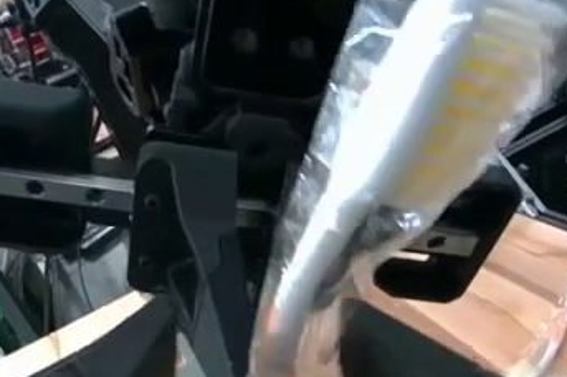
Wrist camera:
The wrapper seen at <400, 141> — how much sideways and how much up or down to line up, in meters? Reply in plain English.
0.019 meters to the right and 0.041 meters up to line up with the wrapper seen at <400, 141>.
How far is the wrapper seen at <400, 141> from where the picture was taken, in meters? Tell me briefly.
0.082 meters from the camera.
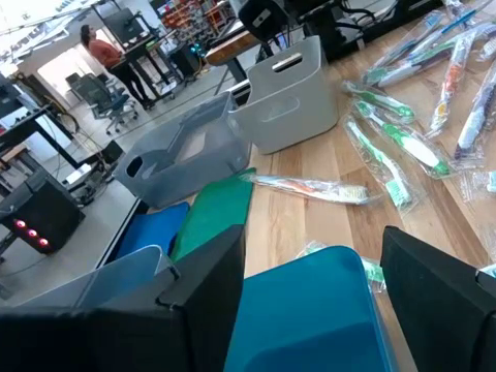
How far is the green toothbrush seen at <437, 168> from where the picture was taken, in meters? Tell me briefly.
0.302 meters from the camera.
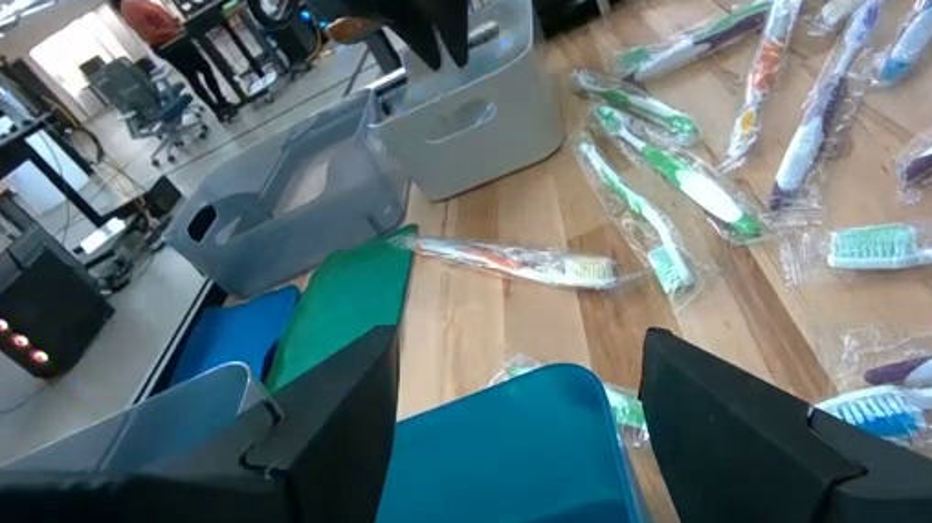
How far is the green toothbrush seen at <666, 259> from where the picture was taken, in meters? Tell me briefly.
0.310 meters from the camera.
